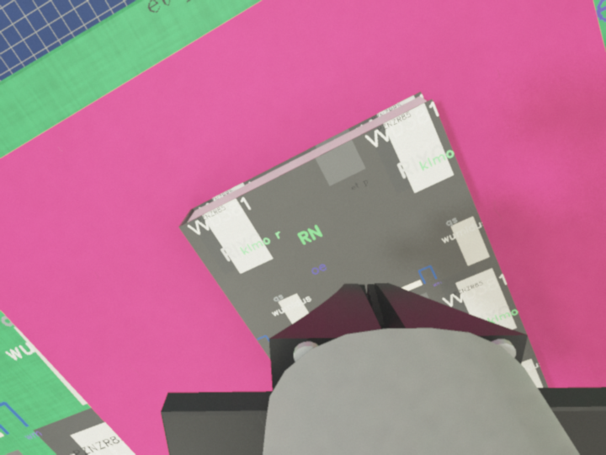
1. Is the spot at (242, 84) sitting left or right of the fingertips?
left
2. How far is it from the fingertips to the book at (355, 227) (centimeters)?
Approximately 13.3 cm.
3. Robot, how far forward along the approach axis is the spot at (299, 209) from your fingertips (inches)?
Something like 5.0 in.
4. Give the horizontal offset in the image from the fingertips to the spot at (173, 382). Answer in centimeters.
Probably 12.0 cm to the left.
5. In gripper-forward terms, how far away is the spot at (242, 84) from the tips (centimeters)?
About 15.8 cm along the axis.
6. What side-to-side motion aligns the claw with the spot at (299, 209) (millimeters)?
Looks like 21 mm to the left.
